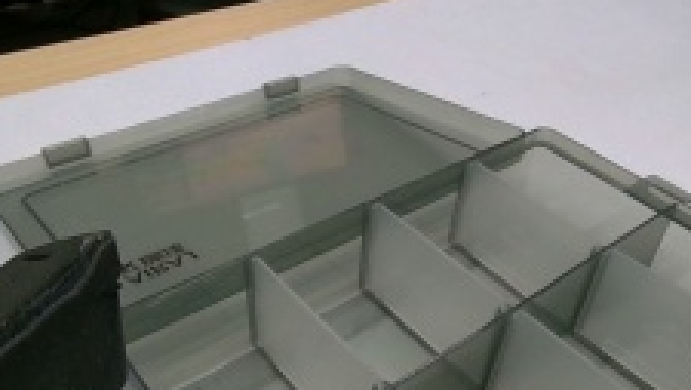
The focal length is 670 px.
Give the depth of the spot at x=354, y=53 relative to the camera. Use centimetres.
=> 42.5 centimetres
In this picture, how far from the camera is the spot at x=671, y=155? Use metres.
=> 0.351 metres
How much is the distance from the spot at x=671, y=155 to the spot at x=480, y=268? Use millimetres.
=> 154 millimetres
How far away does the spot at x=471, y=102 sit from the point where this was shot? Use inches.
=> 15.1 inches
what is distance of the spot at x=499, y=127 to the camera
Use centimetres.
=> 30.3 centimetres
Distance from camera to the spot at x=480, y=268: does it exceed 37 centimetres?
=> No
